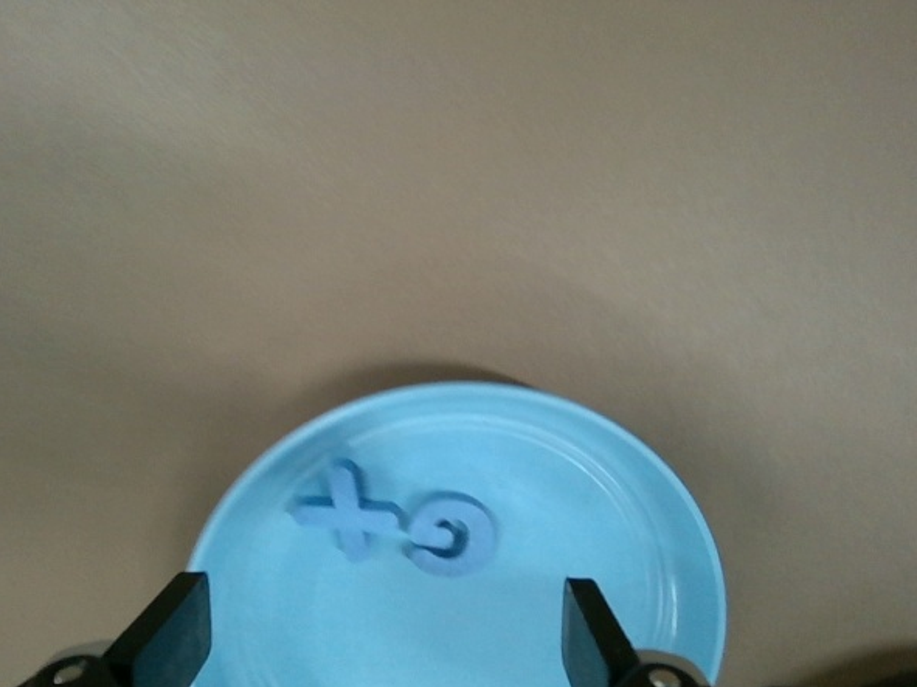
Prompt: Is your hand currently to the left of the blue D-like letter located at 453,531? (yes/no)
Response: yes

Prompt: Is the blue plate located at 366,644 located at a straight-line distance greater than 20 cm from the gripper's fingertips? (yes/no)
Response: no

Prompt: To put the blue D-like letter located at 453,531 at the blue plate located at 366,644, which way in the frame must it move? Answer with up or down.
Response: down

